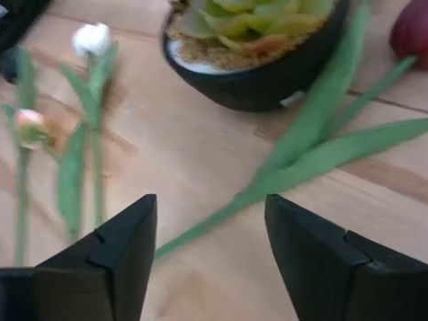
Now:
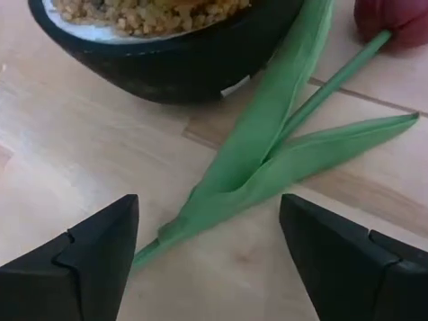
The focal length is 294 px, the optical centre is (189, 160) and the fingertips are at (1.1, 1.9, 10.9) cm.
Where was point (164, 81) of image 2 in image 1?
[241, 96]
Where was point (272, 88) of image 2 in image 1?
[316, 100]
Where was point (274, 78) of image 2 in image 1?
[317, 93]
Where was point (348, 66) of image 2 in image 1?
[382, 82]
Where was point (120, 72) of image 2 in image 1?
[214, 91]
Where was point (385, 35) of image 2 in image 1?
[411, 58]
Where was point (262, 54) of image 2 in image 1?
[307, 76]
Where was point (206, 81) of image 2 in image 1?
[268, 94]
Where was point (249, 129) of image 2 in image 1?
[297, 127]
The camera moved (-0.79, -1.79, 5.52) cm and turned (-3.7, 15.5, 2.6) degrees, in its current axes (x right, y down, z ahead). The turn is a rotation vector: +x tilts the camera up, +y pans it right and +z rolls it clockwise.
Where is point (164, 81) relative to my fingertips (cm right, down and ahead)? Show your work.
Same point in image 1: (241, 96)
Lens distortion: small
Corrected for the turn = (241, 96) rotated by (3.7, -15.5, -2.6) degrees = (158, 76)
Parallax in x = 158 − 164 = -6 px, too small to triangulate
Depth ≈ 9.3 cm
Right of the camera = (x − centre x) × depth / focal length = (164 − 189) × 9.3 / 294 = -0.8 cm
Down from the camera = (y − centre y) × depth / focal length = (81 − 160) × 9.3 / 294 = -2.5 cm
Offset = (right, down, depth) − fingertips = (-0.8, -2.5, 9.3) − (1.1, 1.9, 10.9) = (-1.9, -4.4, -1.6) cm
Between the fingers? no
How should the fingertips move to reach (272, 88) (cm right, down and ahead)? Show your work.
Same point in image 1: (316, 100)
Lens distortion: small
Corrected for the turn = (316, 100) rotated by (3.7, -15.5, -2.6) degrees = (228, 81)
Parallax in x = 228 − 272 = -44 px
Pixels from centre = 228 − 189 = 39 px
Depth = (focal length × move right − pixels from centre × move ahead) / parallax = (294 × (-0.79) − 39 × 5.52) / (-44) = (-232.26 − 215.28) / (-44) = -447.54 / (-44) = 10.2 cm
Right of the camera = (x − centre x) × depth / focal length = (272 − 189) × 10.2 / 294 = 2.9 cm
Down from the camera = (y − centre y) × depth / focal length = (88 − 160) × 10.2 / 294 = -2.5 cm
Offset = (right, down, depth) − fingertips = (2.9, -2.5, 10.2) − (1.1, 1.9, 10.9) = (1.8, -4.4, -0.7) cm
Between the fingers? no
